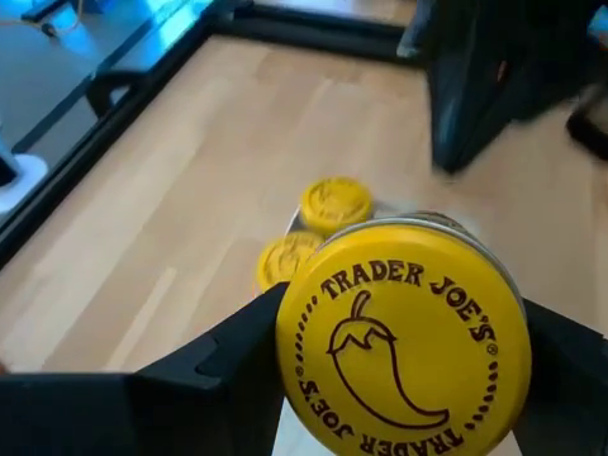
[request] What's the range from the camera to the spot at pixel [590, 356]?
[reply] approx. 6.2 cm
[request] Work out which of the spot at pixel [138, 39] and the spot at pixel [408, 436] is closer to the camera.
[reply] the spot at pixel [408, 436]
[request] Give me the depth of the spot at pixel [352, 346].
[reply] approx. 7.5 cm
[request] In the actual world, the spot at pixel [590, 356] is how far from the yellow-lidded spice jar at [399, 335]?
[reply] approx. 3.1 cm
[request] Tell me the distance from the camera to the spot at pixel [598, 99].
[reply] approx. 18.5 cm
